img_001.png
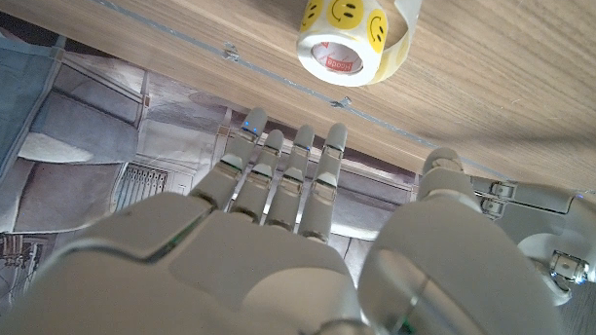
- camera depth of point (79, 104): 49.3 cm
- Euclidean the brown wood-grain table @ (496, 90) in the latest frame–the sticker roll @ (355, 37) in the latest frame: 15.3 cm
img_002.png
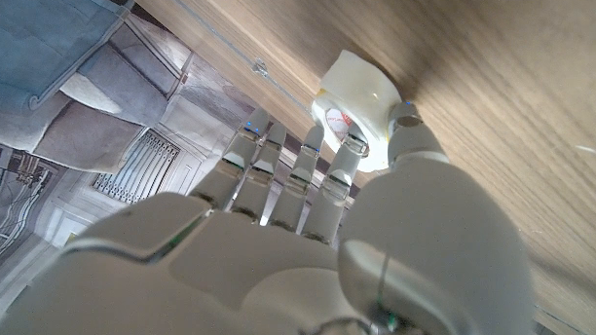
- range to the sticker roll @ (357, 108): 12.1 cm
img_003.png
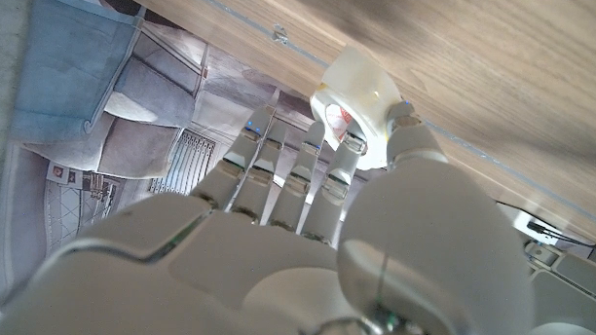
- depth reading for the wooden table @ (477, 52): 14.4 cm
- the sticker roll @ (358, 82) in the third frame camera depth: 12.0 cm
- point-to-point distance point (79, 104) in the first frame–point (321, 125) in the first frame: 53.3 cm
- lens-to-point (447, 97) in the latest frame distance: 21.8 cm
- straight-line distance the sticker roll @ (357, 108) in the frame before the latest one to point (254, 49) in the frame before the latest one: 18.3 cm
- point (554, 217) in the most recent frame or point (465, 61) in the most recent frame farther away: Point (554, 217) in the most recent frame
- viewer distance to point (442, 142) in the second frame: 15.3 cm
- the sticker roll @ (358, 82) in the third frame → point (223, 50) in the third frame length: 51.8 cm
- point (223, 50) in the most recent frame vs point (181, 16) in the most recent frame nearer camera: Point (181, 16) in the most recent frame
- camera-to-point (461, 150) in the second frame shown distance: 14.6 cm
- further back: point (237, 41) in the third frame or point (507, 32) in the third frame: Point (237, 41) in the third frame
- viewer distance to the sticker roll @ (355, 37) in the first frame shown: 14.2 cm
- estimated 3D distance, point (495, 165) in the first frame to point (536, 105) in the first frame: 23.7 cm
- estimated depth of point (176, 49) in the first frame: 34.4 cm
